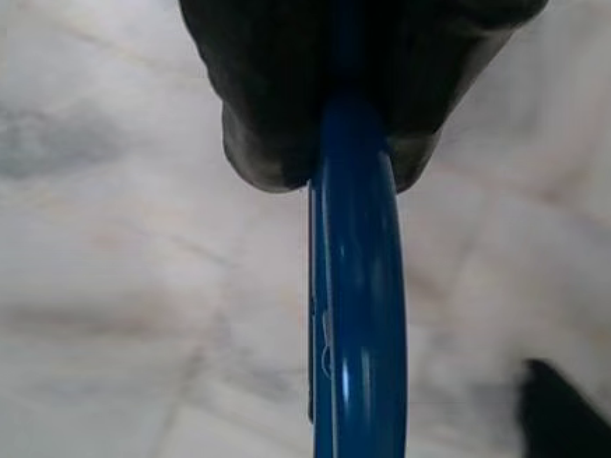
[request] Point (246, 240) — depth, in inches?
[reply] 26.8 inches
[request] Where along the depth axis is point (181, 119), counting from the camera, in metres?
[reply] 0.646 metres
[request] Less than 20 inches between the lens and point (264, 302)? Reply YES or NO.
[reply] NO
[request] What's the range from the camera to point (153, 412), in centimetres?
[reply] 73.1 centimetres
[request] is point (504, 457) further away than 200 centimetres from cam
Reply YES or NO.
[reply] NO
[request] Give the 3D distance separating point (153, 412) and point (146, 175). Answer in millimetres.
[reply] 314 millimetres
